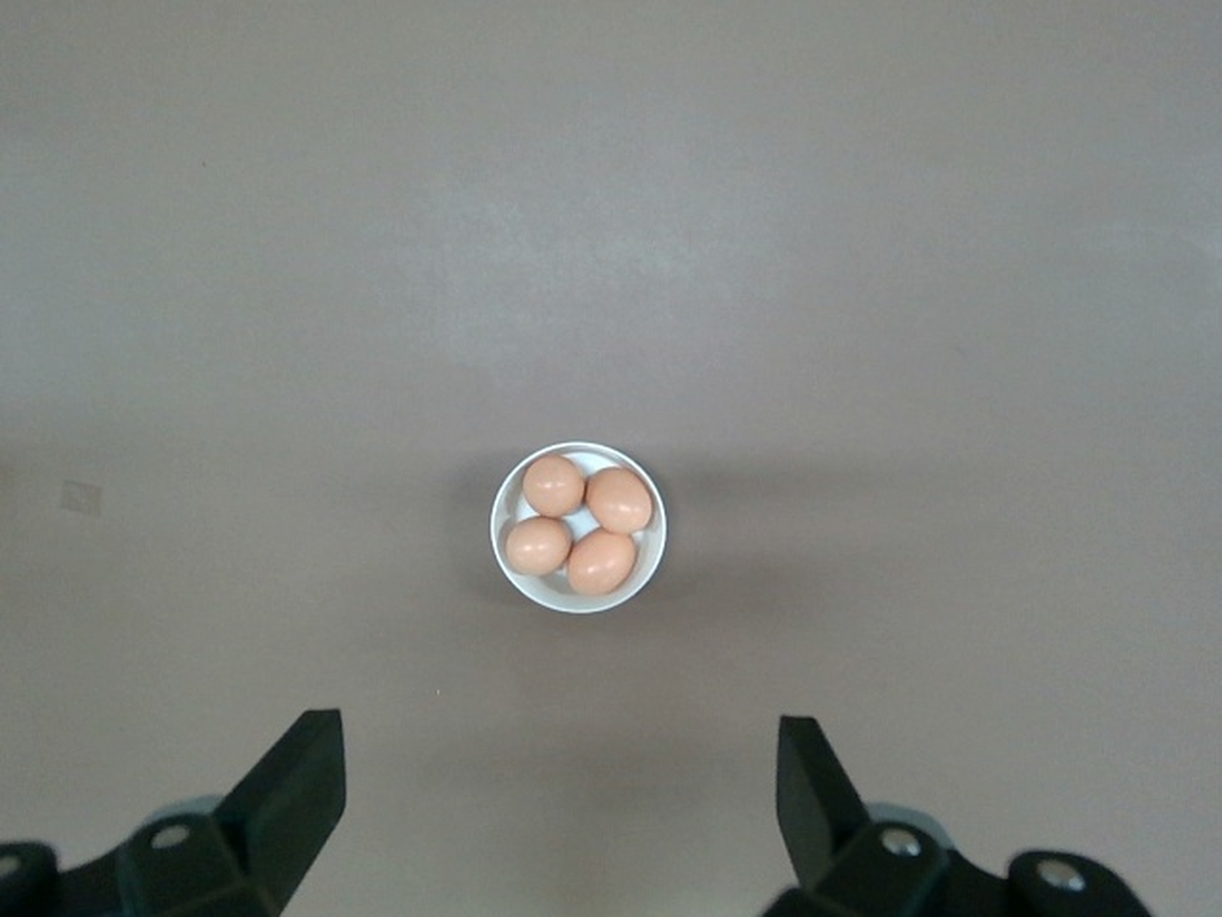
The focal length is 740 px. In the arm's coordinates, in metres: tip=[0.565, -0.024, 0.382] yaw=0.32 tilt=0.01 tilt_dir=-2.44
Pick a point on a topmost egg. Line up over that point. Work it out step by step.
Topmost egg: pixel (554, 486)
Spot straight below the gripper: (598, 488)
Offset right in the picture ≈ -0.029 m
Offset up in the picture ≈ 0.004 m
Picture right, in the arm's axes = (cos(yaw), sin(yaw)) = (cos(0.32), sin(0.32)) = (0.949, 0.315)
Picture up, in the arm's axes = (-sin(yaw), cos(yaw)) = (-0.315, 0.949)
Move = offset right × picture right + offset up × picture up = -0.029 × (0.949, 0.315) + 0.004 × (-0.315, 0.949) = (-0.029, -0.005) m
Target = tip + move = (0.565, -0.024) + (-0.029, -0.005) = (0.536, -0.029) m
Length of the move = √((-0.029)² + (-0.005)²) = 0.029 m
Already lined up (within 0.02 m)? 0.029 ≥ 0.02, so no
